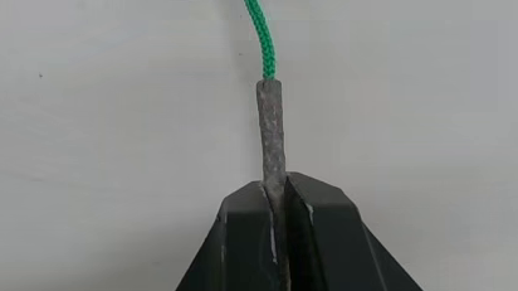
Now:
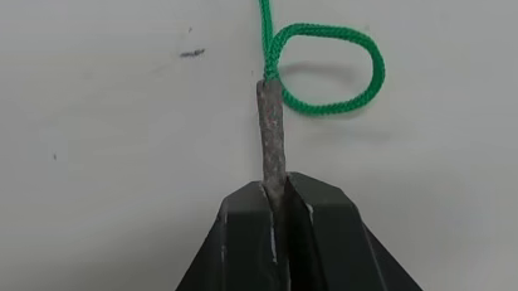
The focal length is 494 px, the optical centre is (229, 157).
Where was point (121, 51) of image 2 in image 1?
out of view
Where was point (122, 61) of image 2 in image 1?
[115, 0]
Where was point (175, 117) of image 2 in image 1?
[159, 55]
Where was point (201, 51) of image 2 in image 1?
out of view
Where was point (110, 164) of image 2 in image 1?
[93, 92]
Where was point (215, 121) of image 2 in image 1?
[196, 62]
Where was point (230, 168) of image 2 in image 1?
[205, 105]
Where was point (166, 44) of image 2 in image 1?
out of view
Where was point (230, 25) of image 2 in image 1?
out of view
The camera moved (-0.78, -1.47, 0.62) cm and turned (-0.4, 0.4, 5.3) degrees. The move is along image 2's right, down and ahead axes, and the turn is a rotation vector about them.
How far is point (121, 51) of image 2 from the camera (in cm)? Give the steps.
In image 1: out of view, so can't triangulate
Depth ≈ 11.7 cm
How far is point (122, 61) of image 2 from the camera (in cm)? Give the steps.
In image 1: (115, 0)
Lens distortion: small
With the camera's turn undone = (115, 0) rotated by (0.4, -0.4, -5.3) degrees = (97, 7)
Shift in y = 7 − 61 = -54 px
Pixels from centre = 7 − 157 = -150 px
Depth = (focal length × move down − pixels from centre × move ahead) ÷ shift = (494 × (-1.47) − (-150) × 0.62) ÷ (-54) = (-726.18 − (-93)) ÷ (-54) = -633.18 ÷ (-54) = 11.7 cm
